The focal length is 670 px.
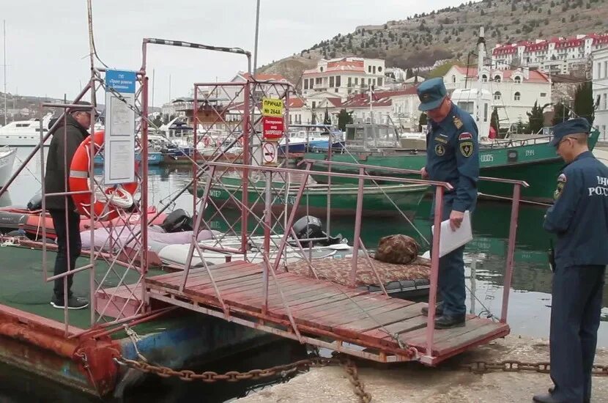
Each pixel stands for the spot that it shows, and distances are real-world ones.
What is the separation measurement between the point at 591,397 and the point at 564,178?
1.67 metres

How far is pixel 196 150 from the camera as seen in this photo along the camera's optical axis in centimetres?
852

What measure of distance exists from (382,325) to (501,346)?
46.2 inches

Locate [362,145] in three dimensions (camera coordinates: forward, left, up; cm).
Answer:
(2672, -234, 225)

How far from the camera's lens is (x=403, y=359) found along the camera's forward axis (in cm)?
482

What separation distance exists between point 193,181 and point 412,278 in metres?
3.36

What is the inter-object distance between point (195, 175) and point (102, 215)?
1.91 meters

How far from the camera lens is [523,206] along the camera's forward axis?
26609 mm

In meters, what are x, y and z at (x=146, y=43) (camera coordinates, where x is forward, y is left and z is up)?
(6.78, 1.61, 1.61)

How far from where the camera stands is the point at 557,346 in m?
4.15

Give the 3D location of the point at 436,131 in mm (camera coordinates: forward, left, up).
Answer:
(5094, -1012, 535)

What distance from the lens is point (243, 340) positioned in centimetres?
754

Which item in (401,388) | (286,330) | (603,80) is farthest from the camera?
(603,80)

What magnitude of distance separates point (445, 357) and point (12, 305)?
15.0 ft

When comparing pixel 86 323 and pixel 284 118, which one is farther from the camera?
pixel 284 118

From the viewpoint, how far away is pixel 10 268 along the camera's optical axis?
8586mm

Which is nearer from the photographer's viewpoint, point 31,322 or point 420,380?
point 420,380

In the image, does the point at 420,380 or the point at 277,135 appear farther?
the point at 277,135

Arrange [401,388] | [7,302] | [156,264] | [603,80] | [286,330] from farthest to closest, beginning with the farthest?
[603,80], [156,264], [7,302], [286,330], [401,388]

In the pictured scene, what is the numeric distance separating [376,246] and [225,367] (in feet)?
33.4

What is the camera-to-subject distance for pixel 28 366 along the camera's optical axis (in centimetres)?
667

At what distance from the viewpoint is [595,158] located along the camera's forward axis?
4.09 m

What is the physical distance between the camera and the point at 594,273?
4055mm
